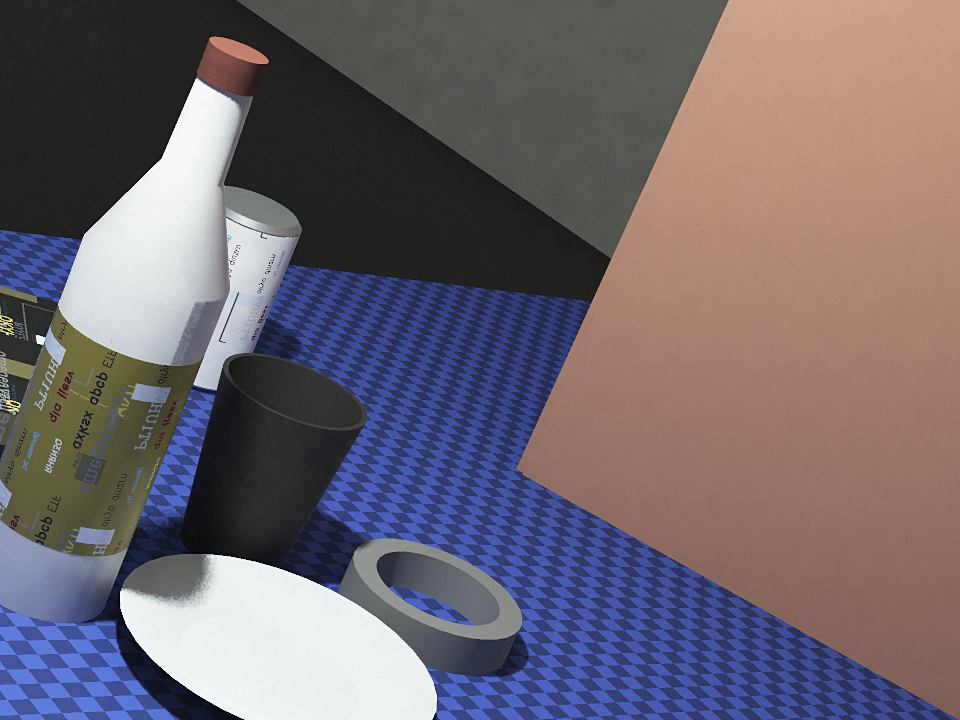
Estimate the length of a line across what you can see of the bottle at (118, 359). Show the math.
Physical span ≈ 30.6 cm
Edge pixels: (19, 613), (243, 44)
Span in pixels = √((243 − 19)² + (613 − 44)²) = 612 px
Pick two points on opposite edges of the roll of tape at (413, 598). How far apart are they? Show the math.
Physical span ≈ 10.1 cm
Edge pixels: (349, 566), (510, 646)
Span in pixels = √((510 − 349)² + (646 − 566)²) = 180 px
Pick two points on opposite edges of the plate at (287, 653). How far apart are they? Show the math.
Physical span ≈ 17.3 cm
Edge pixels: (121, 591), (435, 709)
Span in pixels = √((435 − 121)² + (709 − 591)²) = 335 px
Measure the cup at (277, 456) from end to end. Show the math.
Physical span ≈ 11.6 cm
Edge pixels: (251, 560), (301, 365)
Span in pixels = √((301 − 251)² + (560 − 365)²) = 201 px
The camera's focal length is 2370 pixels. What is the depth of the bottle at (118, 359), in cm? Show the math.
Distance from the camera = focal length × physical span ÷ span in pixels = 2370 × 30.6 ÷ 612 = 118.5 cm
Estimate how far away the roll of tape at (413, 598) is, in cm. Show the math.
Distance from the camera = focal length × physical span ÷ span in pixels = 2370 × 10.1 ÷ 180 = 133.0 cm
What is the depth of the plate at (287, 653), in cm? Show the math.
Distance from the camera = focal length × physical span ÷ span in pixels = 2370 × 17.3 ÷ 335 = 122.4 cm
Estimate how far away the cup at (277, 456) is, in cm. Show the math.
Distance from the camera = focal length × physical span ÷ span in pixels = 2370 × 11.6 ÷ 201 = 136.8 cm
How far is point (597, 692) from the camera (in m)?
1.367
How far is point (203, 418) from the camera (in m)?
1.498
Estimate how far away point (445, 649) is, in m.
1.307
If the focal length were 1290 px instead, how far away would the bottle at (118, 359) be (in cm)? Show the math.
Distance from the camera = focal length × physical span ÷ span in pixels = 1290 × 30.6 ÷ 612 = 64.5 cm
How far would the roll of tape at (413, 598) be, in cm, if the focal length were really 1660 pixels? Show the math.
Distance from the camera = focal length × physical span ÷ span in pixels = 1660 × 10.1 ÷ 180 = 93.1 cm
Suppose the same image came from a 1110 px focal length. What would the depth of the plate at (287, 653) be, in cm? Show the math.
Distance from the camera = focal length × physical span ÷ span in pixels = 1110 × 17.3 ÷ 335 = 57.3 cm
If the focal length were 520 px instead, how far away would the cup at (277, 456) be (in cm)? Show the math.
Distance from the camera = focal length × physical span ÷ span in pixels = 520 × 11.6 ÷ 201 = 30.0 cm
